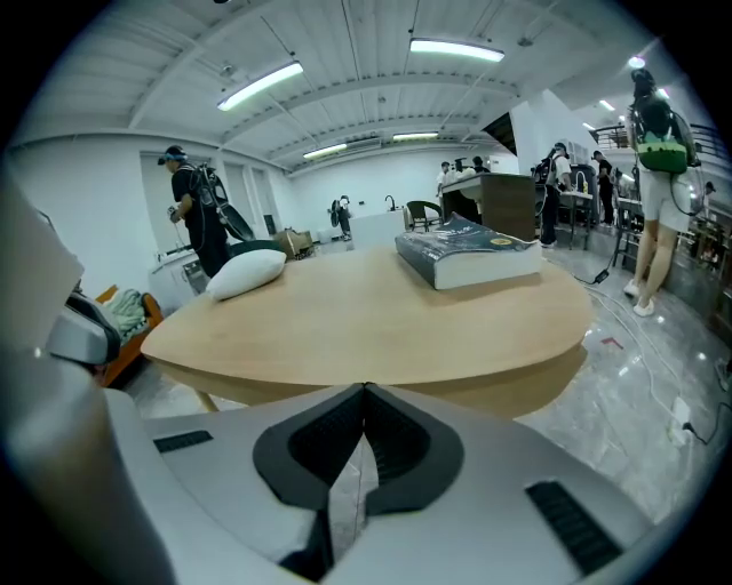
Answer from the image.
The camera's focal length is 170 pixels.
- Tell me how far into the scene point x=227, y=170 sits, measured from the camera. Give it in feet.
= 8
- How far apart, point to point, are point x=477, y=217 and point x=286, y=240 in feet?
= 12
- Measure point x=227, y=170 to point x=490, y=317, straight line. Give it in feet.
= 15
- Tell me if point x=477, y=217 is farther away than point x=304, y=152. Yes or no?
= No.
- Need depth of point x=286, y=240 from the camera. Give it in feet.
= 12
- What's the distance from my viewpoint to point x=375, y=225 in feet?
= 7
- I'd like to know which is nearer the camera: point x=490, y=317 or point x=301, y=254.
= point x=490, y=317
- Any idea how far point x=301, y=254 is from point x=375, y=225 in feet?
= 7
